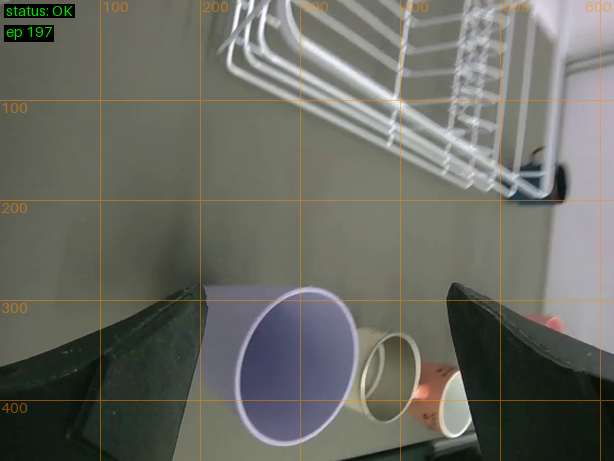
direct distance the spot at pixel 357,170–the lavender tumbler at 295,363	22.3 cm
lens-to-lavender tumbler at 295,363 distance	28.7 cm
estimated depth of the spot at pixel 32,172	25.7 cm
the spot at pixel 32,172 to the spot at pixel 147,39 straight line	12.0 cm
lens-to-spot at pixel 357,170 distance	43.6 cm
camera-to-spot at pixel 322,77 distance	39.7 cm
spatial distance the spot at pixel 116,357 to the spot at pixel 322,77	35.7 cm
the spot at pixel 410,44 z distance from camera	48.6 cm
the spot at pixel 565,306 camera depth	79.0 cm
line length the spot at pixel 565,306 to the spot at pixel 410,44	61.1 cm
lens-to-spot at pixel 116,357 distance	8.8 cm
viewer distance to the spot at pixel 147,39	29.9 cm
